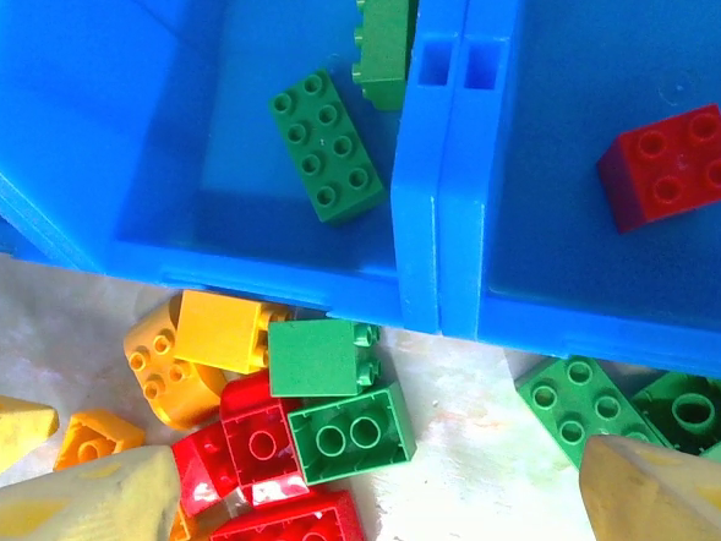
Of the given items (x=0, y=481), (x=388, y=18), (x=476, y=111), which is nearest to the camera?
(x=476, y=111)

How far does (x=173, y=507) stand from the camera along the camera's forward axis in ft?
0.307

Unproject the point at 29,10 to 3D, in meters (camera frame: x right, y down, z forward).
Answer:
(-0.108, -0.085, 0.158)

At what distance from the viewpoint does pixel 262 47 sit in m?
0.246

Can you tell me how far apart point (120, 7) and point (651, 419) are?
0.861ft

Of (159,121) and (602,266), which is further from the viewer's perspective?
(159,121)

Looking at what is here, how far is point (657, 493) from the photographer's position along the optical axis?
0.067 meters

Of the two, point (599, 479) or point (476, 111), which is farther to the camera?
point (476, 111)

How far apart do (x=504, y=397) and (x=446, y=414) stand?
2.7 centimetres

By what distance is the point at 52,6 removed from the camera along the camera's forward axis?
0.539 ft

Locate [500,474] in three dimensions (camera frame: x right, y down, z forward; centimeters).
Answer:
(6.1, 8.9, 20.5)

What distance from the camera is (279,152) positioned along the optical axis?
24.0 centimetres

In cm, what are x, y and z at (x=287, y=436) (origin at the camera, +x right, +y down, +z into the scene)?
(-3.3, 7.4, 21.3)

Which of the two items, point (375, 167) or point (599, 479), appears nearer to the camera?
point (599, 479)

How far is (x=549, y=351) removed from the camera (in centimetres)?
15.3

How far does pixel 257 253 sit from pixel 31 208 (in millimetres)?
97

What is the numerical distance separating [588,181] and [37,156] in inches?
8.31

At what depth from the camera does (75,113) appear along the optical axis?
0.177 m

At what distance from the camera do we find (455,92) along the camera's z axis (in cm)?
10.8

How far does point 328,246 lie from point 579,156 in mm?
119

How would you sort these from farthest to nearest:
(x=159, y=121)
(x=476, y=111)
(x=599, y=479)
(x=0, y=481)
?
(x=0, y=481) → (x=159, y=121) → (x=476, y=111) → (x=599, y=479)

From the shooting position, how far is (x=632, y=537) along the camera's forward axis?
0.244 ft

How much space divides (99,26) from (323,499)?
8.42 inches
